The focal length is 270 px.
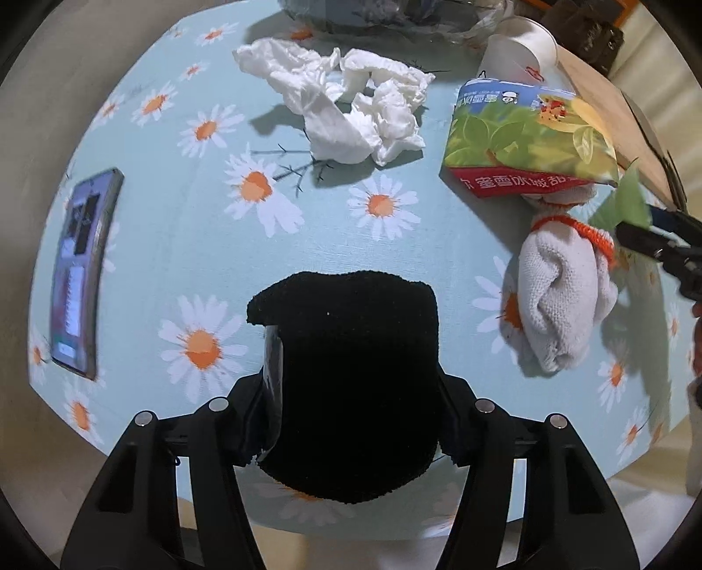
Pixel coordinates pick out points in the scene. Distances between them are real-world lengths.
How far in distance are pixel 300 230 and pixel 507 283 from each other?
0.403ft

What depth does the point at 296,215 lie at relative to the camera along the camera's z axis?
5.65 inches

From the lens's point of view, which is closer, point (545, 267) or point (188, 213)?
point (545, 267)

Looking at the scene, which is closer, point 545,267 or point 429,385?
point 429,385

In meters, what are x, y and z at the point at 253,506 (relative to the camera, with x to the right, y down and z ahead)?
(-0.058, 0.133, 0.114)

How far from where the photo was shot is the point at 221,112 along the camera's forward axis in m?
0.16

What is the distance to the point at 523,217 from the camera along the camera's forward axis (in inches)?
5.80

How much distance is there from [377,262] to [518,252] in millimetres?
90

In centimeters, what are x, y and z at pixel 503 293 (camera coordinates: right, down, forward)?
(8.8, 0.4, 13.9)

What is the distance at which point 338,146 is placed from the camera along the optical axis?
0.12m

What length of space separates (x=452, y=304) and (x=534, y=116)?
0.12 meters

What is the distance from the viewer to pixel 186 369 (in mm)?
128

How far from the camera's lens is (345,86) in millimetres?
135

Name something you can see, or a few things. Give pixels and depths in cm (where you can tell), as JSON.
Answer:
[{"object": "tabletop", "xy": [184, 237], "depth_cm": 14.1}, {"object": "green-and-yellow snack packet", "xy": [527, 145], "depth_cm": 9.5}, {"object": "smartphone", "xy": [81, 272]}]

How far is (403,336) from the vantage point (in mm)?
78

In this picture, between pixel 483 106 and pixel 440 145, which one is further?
pixel 440 145

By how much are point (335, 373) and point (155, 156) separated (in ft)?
0.69

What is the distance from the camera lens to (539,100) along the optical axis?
0.10 meters
